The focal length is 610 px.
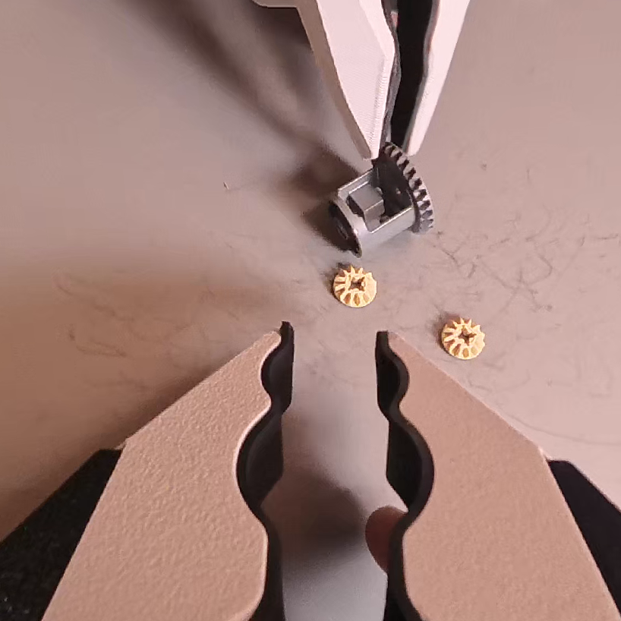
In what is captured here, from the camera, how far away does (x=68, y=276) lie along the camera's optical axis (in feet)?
0.58

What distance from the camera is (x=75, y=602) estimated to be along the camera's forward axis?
0.07 m

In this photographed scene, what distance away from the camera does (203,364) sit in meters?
0.17

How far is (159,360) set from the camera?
0.554 ft

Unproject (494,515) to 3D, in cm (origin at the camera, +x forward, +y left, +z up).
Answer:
(7.9, -2.5, -2.9)

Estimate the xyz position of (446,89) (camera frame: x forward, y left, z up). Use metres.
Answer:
(0.225, -0.049, 0.074)

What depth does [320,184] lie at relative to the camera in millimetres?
201

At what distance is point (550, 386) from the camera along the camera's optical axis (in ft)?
0.58

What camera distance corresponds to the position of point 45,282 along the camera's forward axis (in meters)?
0.18

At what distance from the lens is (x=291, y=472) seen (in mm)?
158

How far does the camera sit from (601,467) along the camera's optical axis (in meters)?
0.17
